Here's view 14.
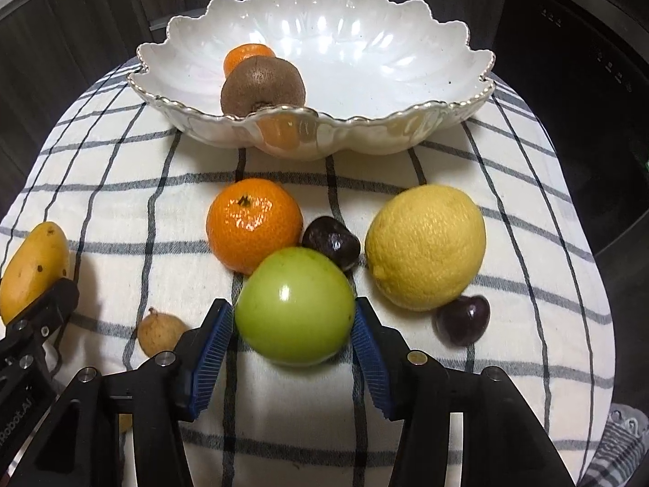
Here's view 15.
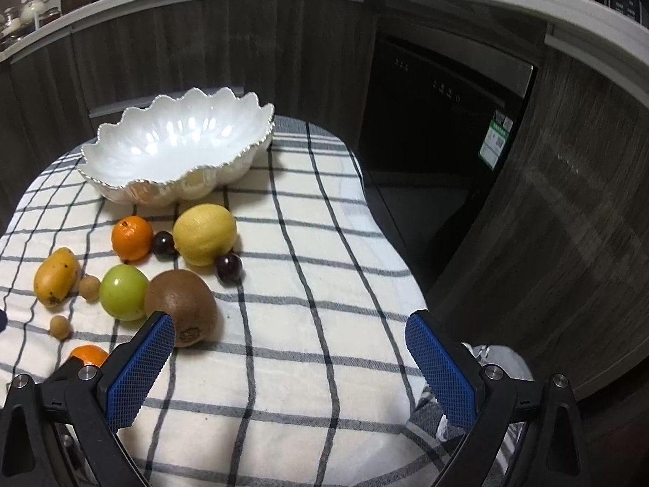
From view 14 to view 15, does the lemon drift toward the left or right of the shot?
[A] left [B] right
[A]
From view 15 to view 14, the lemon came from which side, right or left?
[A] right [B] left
[B]
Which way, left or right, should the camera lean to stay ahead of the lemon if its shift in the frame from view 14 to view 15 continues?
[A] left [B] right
[A]
